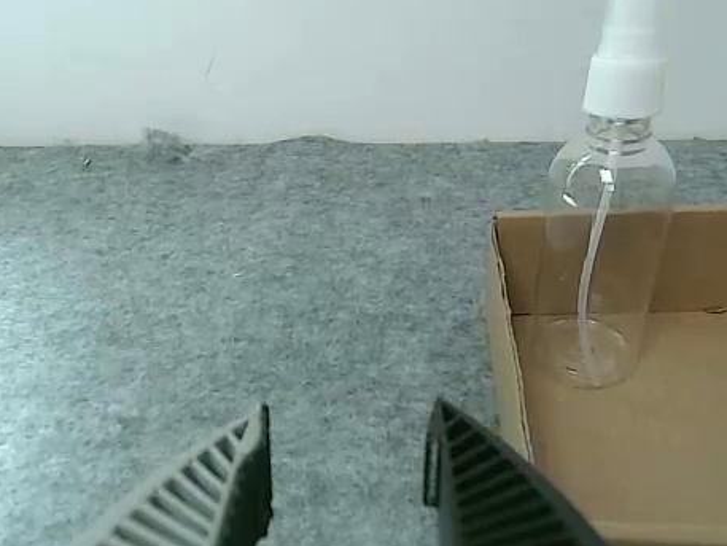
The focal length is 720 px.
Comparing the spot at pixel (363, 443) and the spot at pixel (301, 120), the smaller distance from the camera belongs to the spot at pixel (363, 443).
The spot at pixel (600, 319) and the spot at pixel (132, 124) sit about 45.1 centimeters from each other.
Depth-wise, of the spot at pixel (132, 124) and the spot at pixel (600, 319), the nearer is the spot at pixel (600, 319).
